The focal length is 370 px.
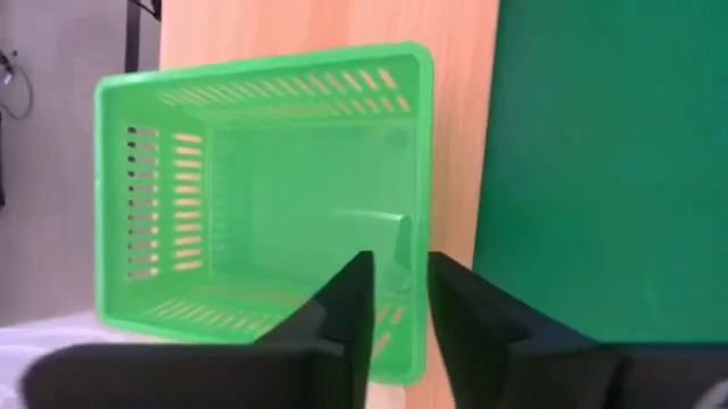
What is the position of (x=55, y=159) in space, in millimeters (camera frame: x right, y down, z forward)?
(-1321, -203, 1542)

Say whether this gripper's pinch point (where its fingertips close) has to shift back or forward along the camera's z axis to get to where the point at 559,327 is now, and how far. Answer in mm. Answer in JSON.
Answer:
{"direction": "back", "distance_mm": 47}

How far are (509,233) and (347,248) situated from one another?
9.1 cm

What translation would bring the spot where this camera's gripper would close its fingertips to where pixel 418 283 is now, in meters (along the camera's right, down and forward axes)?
(0.006, 0.005, 0.007)

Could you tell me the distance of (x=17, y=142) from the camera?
5.294 ft

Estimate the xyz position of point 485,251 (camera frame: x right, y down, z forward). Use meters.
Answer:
(0.067, 0.025, 0.208)

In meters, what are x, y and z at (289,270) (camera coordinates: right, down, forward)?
(-0.040, 0.033, 0.190)

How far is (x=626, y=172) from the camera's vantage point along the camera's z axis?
185 mm

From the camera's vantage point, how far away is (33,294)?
161.7 cm

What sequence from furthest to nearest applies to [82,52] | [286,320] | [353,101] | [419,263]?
[82,52], [353,101], [419,263], [286,320]

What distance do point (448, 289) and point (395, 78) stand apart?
80 millimetres

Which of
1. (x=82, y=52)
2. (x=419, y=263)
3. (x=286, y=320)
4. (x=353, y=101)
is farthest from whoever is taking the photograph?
(x=82, y=52)

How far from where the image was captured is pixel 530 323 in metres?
0.064

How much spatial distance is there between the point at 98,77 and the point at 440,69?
1.745m

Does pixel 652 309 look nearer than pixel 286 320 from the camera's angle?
No

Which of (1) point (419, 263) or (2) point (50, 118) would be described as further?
(2) point (50, 118)

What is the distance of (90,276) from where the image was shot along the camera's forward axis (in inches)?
59.19

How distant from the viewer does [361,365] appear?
0.249ft

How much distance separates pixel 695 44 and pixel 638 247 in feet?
0.328

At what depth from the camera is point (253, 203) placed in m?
0.195

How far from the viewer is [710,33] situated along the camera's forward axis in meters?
0.172

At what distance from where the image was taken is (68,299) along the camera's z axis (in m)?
1.549

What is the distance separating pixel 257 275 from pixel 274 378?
0.549 feet

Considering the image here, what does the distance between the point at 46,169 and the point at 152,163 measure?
1.892 m

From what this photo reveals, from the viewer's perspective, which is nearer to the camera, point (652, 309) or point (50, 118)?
point (652, 309)

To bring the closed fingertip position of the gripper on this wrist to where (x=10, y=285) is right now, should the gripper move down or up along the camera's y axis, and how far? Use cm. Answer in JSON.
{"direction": "down", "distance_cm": 33.8}

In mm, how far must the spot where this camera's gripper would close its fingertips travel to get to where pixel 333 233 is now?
78
